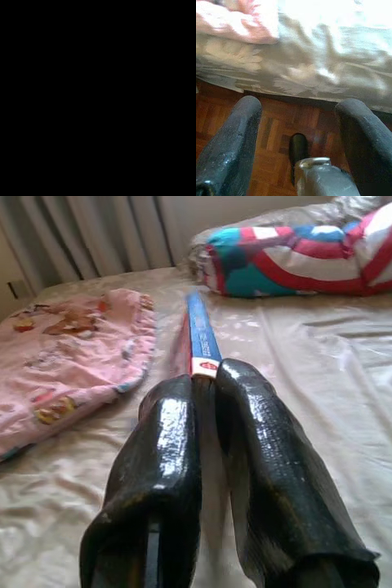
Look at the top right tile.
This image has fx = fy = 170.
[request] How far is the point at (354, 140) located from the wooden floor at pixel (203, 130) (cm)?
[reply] 71.2 centimeters
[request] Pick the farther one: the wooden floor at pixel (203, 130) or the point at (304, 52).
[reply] I think the wooden floor at pixel (203, 130).
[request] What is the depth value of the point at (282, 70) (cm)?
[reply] It's 26.3 centimeters away.
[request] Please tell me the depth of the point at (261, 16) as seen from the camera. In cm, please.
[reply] Its depth is about 20.7 centimeters.
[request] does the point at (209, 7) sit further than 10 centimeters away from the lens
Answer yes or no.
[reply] yes
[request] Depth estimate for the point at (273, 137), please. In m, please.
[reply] 0.653 meters from the camera.
